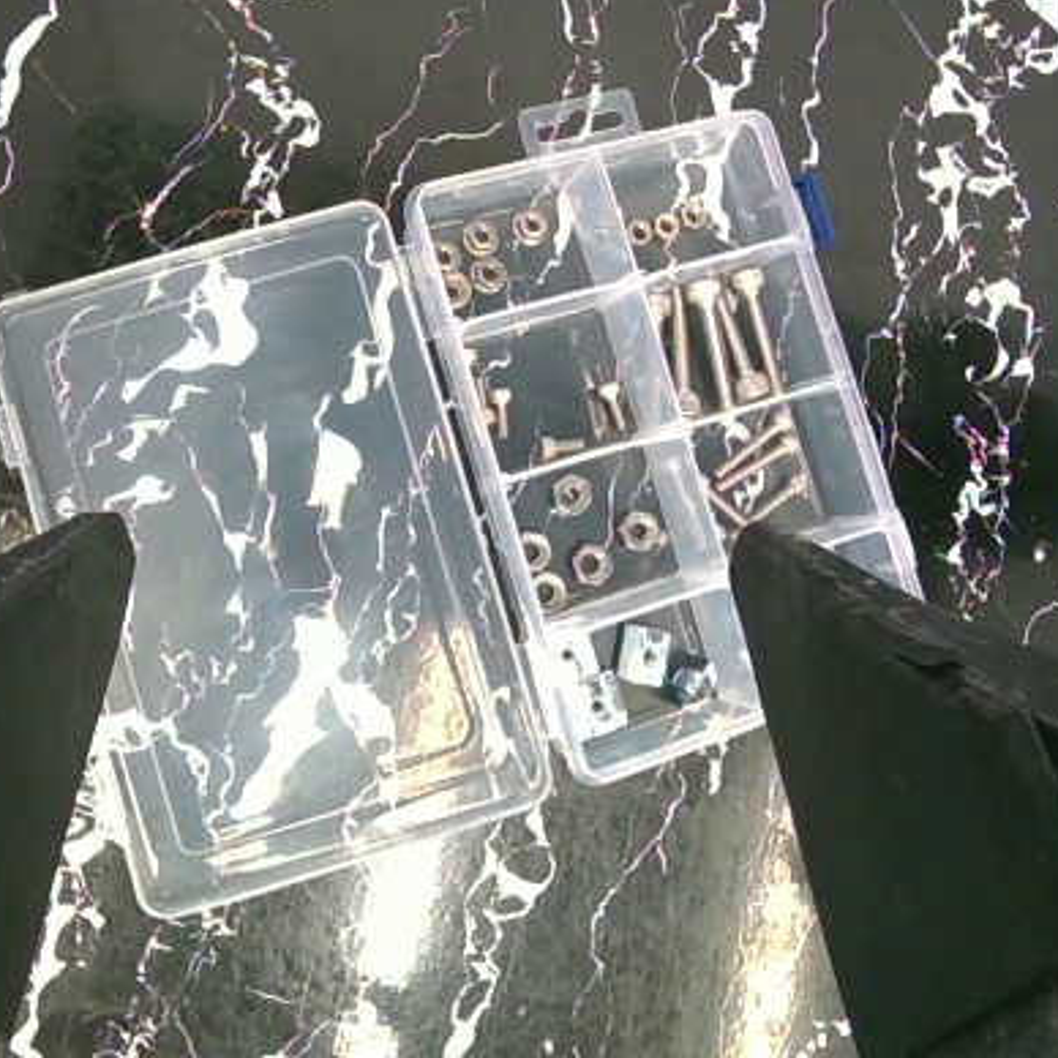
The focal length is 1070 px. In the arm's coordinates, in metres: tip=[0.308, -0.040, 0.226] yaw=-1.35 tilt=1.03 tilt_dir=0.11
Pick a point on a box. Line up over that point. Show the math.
Box: pixel (347, 677)
Spot straight below the gripper: (317, 564)
Error right in the picture: about 0.011 m
Error up in the picture: about -0.037 m
Picture right, in the arm's axes = (cos(yaw), sin(yaw)) = (cos(-1.35), sin(-1.35)) = (0.219, -0.976)
Picture up, in the arm's axes = (-sin(yaw), cos(yaw)) = (0.976, 0.219)
Move = error right * picture right + error up * picture up = 0.011 * (0.219, -0.976) + (-0.037) * (0.976, 0.219) = (-0.034, -0.019) m
New position = tip + move = (0.308, -0.040) + (-0.034, -0.019) = (0.274, -0.059) m
Distance to move = sqrt((-0.034)^2 + (-0.019)^2) = 0.039 m
Lined up already (within 0.02 m)? 0.039 >= 0.02, so no
